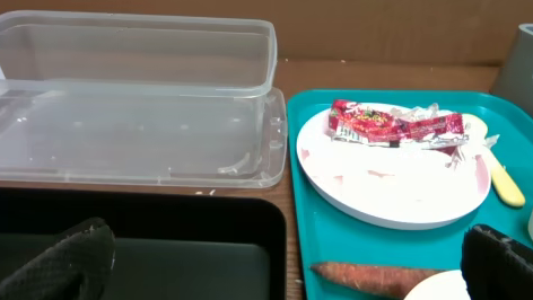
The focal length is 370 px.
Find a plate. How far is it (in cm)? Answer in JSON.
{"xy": [394, 186], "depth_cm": 32.2}
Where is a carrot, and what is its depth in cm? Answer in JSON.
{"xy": [382, 281], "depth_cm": 24.4}
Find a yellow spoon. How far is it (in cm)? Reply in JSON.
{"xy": [505, 185], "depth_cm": 35.1}
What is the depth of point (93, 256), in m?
0.086
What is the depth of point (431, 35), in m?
0.606
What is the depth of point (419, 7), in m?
0.582
